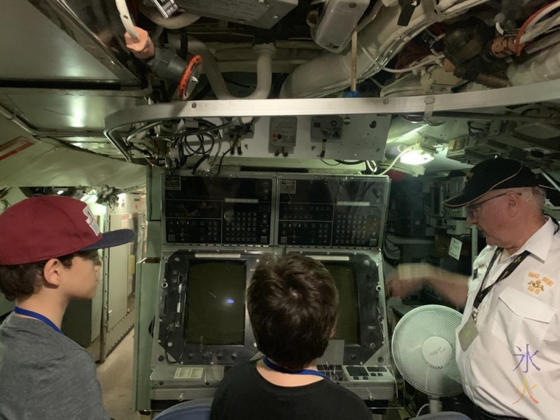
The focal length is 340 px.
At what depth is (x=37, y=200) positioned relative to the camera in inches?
46.5

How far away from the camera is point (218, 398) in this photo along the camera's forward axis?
45.2 inches

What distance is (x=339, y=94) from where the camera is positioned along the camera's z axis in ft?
6.32

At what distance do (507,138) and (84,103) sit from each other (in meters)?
2.04

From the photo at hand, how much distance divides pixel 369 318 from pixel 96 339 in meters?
3.95

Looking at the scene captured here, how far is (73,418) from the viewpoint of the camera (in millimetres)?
1043

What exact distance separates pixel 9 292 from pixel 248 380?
855mm

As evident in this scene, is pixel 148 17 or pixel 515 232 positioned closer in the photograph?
pixel 148 17

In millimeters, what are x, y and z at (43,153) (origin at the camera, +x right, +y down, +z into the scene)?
(-1568, -373, 2217)

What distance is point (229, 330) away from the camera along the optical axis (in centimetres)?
215

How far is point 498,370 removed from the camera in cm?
145

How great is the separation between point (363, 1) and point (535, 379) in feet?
5.21

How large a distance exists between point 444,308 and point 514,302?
471 millimetres

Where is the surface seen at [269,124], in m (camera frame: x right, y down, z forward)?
(-0.06, -0.50, 1.97)

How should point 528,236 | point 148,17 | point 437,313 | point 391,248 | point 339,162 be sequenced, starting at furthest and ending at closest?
point 391,248
point 339,162
point 437,313
point 528,236
point 148,17

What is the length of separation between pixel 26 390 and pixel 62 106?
1.13 m

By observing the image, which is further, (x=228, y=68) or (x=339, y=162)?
(x=339, y=162)

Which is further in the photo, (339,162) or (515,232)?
(339,162)

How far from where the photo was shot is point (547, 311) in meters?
1.38

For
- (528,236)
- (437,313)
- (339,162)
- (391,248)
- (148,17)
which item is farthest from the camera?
(391,248)

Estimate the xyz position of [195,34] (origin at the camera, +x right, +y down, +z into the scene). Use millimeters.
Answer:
(-370, -769, 1469)

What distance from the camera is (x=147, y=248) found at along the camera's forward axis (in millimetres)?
2512

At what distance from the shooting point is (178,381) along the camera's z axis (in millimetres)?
1896
